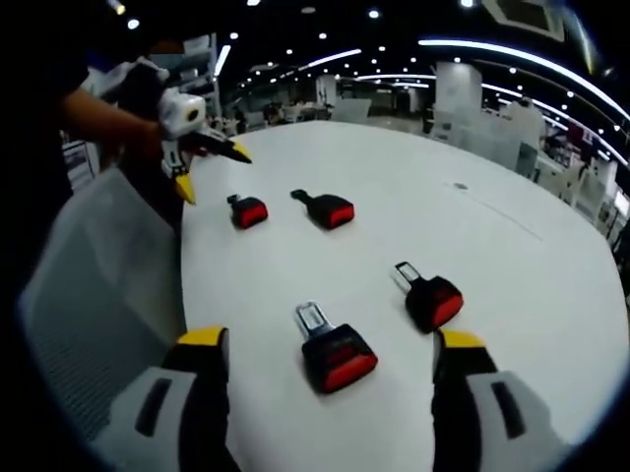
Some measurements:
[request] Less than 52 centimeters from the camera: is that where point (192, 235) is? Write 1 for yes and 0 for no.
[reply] 1
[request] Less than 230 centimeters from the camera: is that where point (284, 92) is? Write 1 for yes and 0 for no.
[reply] 0
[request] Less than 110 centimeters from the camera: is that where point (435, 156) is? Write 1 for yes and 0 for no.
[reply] 1
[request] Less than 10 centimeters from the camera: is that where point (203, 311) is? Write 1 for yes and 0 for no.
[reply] 0
